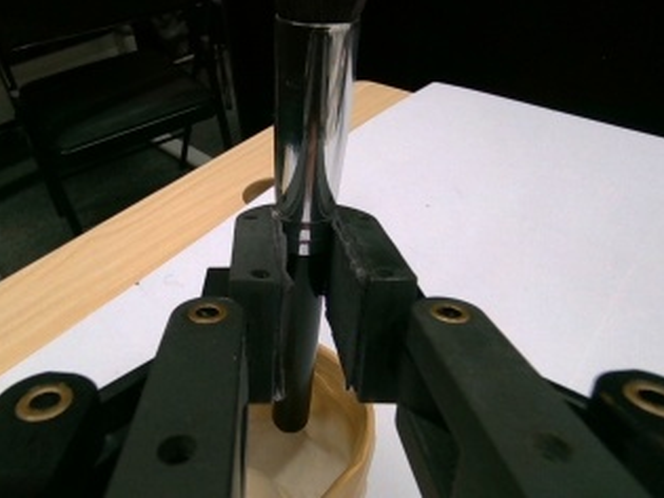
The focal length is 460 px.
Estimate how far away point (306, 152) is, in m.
0.087
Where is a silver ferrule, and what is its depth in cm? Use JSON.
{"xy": [313, 45], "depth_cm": 7.4}
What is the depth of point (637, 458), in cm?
5.2
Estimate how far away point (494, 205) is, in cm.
34.0
